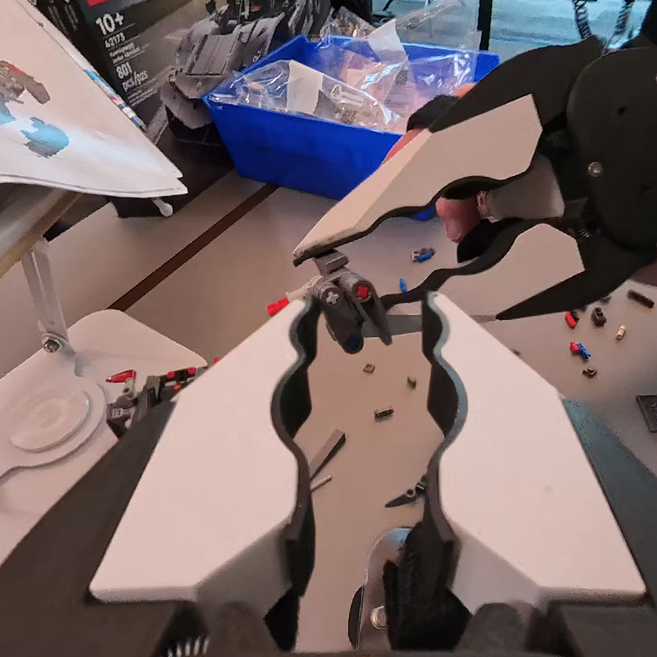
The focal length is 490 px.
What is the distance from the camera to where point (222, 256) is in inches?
21.81

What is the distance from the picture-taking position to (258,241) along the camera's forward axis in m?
0.567

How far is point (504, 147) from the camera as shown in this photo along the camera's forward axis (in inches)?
6.98

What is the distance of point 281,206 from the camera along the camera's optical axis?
60.7 centimetres

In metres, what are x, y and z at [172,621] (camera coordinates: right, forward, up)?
(-0.018, 0.060, -0.035)

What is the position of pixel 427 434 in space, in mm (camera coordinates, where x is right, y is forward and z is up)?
(78, 370, -82)

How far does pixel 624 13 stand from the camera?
2327mm

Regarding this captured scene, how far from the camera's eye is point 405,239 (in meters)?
0.535

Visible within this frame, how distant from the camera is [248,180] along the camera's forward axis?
65.9cm

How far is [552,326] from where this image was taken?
423 millimetres

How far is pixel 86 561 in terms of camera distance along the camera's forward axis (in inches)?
2.66
